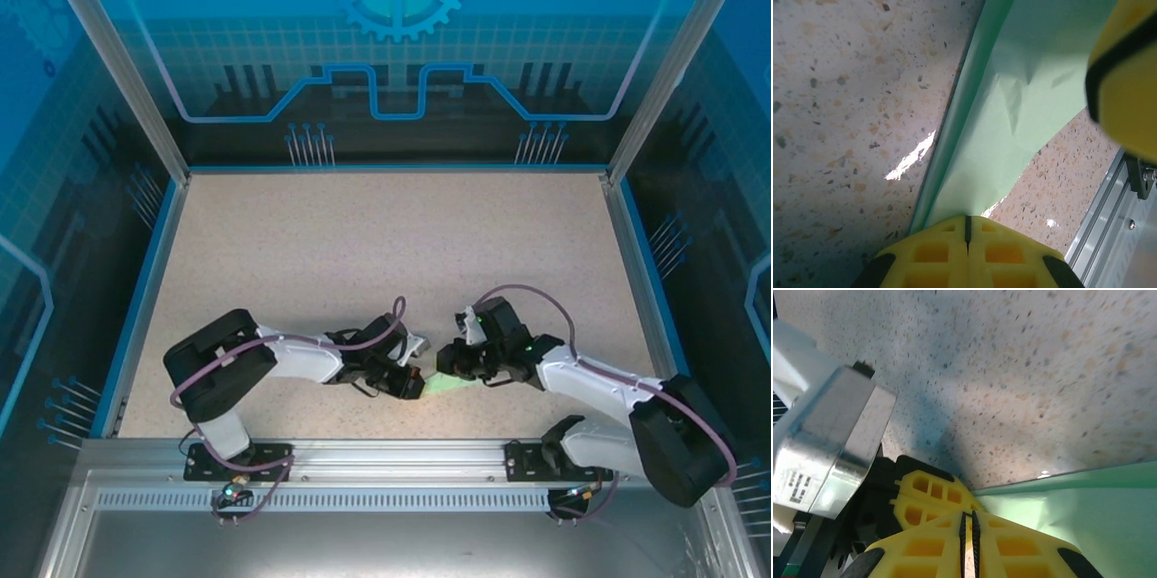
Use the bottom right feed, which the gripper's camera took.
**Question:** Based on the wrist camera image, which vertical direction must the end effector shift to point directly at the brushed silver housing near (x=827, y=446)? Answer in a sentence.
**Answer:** To be aimed dead at the brushed silver housing near (x=827, y=446), I should move in my camera view up.

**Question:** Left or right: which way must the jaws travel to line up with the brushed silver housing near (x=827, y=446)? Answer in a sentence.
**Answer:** To bring the tool in line with the brushed silver housing near (x=827, y=446), nudge it left.

